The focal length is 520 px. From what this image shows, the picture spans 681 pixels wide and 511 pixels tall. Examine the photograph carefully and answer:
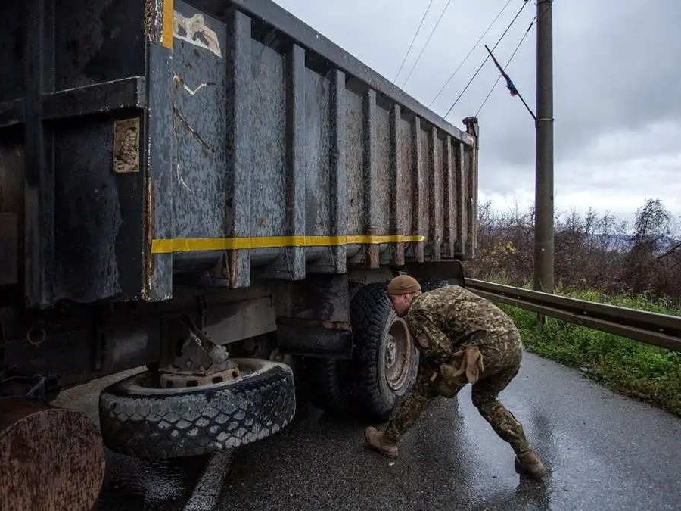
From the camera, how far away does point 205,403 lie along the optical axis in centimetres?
220

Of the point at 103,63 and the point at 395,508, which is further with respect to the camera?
the point at 395,508

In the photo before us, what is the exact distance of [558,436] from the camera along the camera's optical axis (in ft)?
12.7

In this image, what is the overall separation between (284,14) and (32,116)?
4.35 ft

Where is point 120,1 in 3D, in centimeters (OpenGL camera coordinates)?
(-80, 93, -191)

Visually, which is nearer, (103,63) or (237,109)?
(103,63)

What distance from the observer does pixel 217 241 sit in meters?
2.24

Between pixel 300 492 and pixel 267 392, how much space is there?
954 mm

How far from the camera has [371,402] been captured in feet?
13.4

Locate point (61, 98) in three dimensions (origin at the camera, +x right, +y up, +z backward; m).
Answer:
(-1.03, 0.58, -1.94)

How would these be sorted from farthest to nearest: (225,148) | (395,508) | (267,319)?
(267,319) > (395,508) > (225,148)

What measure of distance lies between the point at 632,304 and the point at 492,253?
683 cm

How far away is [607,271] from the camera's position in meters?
11.8

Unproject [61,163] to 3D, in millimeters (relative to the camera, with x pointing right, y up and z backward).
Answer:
(-1052, 345, -1980)

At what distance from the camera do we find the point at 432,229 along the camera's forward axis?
16.0ft

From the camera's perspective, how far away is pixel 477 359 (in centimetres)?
324

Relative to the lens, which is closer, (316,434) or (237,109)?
(237,109)

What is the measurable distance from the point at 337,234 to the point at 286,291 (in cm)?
62

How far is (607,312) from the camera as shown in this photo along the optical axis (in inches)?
218

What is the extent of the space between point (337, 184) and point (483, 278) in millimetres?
11094

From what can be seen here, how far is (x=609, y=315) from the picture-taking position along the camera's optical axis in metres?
5.52

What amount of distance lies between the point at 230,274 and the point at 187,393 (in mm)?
533

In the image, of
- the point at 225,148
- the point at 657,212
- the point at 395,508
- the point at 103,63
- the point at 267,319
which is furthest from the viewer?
the point at 657,212
